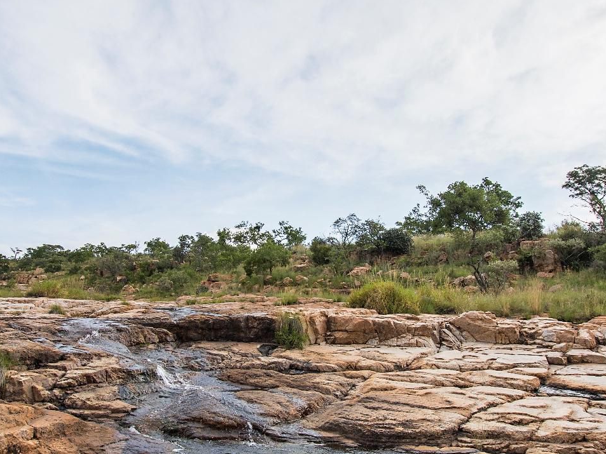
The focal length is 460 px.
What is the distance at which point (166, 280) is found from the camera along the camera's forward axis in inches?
744

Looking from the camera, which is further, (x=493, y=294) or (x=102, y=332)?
(x=493, y=294)

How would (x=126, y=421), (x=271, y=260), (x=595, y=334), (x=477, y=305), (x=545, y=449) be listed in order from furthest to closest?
(x=271, y=260), (x=477, y=305), (x=595, y=334), (x=126, y=421), (x=545, y=449)

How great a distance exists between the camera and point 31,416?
4.54m

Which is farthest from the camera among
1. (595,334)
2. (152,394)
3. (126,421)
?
(595,334)

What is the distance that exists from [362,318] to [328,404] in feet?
10.4

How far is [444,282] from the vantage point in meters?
14.1

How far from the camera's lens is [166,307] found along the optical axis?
37.8ft

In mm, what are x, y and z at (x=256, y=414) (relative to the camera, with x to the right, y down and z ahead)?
(-488, 2064, 5059)

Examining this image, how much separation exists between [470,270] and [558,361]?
10858 mm

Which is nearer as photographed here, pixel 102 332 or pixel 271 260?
pixel 102 332

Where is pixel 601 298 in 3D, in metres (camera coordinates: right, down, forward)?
(6.91, 1.68, 9.93)

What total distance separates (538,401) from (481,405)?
740mm

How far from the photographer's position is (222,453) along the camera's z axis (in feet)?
13.8

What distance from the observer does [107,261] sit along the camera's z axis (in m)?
22.9

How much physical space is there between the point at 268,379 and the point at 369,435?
6.59ft

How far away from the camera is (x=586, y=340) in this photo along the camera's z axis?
24.6 feet

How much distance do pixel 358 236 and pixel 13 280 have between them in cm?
1567

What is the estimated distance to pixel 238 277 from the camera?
1905 centimetres

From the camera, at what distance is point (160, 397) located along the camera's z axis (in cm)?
574

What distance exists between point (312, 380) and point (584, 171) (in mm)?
22491

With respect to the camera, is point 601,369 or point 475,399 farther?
point 601,369

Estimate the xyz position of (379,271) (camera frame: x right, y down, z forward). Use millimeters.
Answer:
(2884, 1684, 16786)
